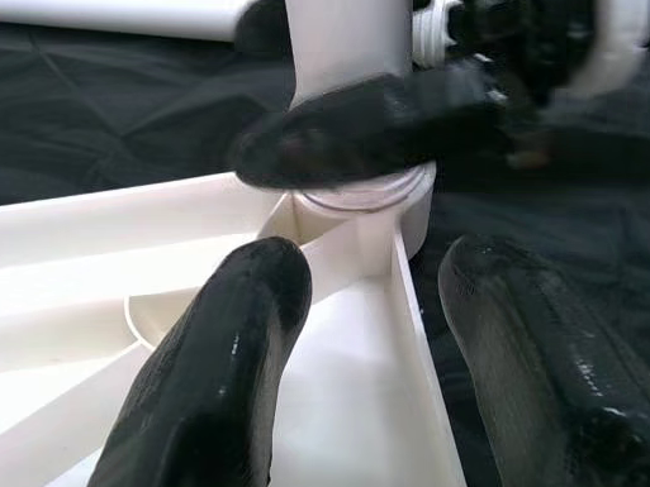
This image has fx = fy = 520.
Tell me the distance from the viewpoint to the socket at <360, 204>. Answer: The depth is 16.5 centimetres.
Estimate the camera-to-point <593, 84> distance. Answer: Close to 12.7 centimetres.
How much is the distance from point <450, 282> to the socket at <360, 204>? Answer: Straight line: 7.1 centimetres.
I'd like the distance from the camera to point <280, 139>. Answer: 12.9 centimetres or so.
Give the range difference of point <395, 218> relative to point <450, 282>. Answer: That's about 7.2 centimetres.
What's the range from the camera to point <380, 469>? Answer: Around 14.8 centimetres.
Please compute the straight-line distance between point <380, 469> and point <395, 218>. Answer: The distance is about 7.7 centimetres.
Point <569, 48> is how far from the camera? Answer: I'd say 12.1 centimetres.
